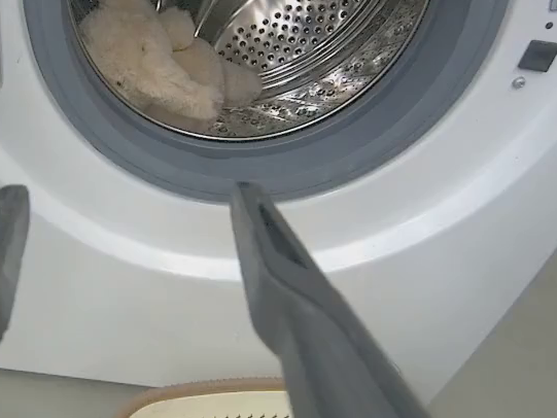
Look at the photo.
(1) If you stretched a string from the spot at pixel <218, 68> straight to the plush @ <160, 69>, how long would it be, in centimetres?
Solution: Somewhere around 10 cm.
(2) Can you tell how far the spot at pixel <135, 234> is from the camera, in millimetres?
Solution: Maybe 467 mm.
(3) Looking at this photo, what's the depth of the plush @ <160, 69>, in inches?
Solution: Roughly 19 in from the viewpoint.
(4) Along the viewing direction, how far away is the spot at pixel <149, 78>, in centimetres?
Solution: Depth: 48 cm.
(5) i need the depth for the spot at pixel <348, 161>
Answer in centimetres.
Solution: Around 45 cm.
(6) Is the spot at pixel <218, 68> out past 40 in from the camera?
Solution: No.
